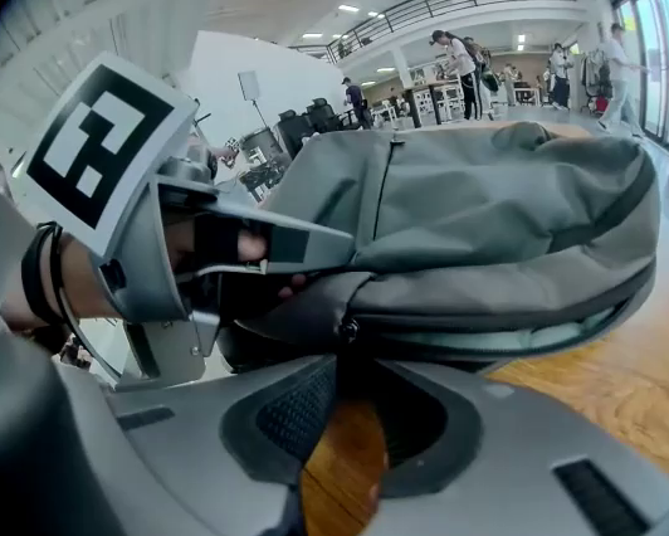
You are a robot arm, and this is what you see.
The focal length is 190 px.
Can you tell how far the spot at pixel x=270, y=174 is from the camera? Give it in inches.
61.0 in.
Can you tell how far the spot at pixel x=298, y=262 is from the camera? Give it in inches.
4.6 in.
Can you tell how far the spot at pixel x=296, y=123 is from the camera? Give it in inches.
115.0 in.
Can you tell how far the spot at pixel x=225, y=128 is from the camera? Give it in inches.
98.0 in.
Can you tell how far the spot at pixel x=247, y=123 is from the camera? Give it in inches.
106.2 in.
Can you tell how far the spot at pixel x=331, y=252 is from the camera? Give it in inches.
5.2 in.
